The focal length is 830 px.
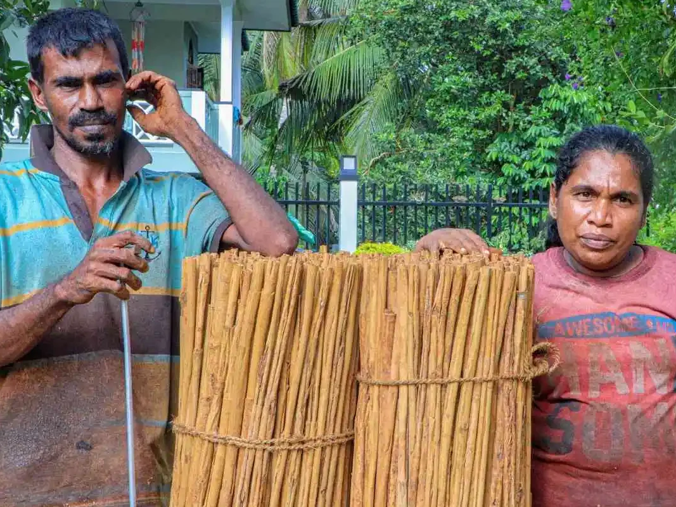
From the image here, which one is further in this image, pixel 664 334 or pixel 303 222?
pixel 303 222

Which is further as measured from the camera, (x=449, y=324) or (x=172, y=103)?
(x=172, y=103)

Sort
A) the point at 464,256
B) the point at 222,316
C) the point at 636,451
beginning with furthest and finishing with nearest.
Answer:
the point at 636,451, the point at 464,256, the point at 222,316

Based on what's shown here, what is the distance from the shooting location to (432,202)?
503 inches

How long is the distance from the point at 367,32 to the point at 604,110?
938 cm

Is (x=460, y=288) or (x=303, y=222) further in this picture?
(x=303, y=222)

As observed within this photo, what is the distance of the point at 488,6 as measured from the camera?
14.7 meters

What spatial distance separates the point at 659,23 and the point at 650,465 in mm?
3221

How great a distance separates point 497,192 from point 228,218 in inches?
484

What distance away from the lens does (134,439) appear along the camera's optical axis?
2278 millimetres

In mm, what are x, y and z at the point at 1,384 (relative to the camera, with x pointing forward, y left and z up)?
(2258, 913, -355)

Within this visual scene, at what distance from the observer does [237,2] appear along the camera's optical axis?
595 inches

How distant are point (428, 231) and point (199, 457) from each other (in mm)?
11940

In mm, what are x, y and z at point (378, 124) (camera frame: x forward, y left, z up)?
(17967, -877, 2788)

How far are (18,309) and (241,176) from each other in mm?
756

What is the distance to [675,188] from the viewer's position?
4567 mm

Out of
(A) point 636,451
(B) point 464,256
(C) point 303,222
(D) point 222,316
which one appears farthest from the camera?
(C) point 303,222

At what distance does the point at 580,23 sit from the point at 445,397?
446cm

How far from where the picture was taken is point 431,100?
15629mm

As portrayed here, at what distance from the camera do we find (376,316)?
5.65 feet

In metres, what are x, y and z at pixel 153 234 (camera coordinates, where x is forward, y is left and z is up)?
(2.43, 0.54, 0.05)

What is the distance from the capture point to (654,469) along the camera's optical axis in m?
2.33

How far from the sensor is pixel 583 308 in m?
2.43
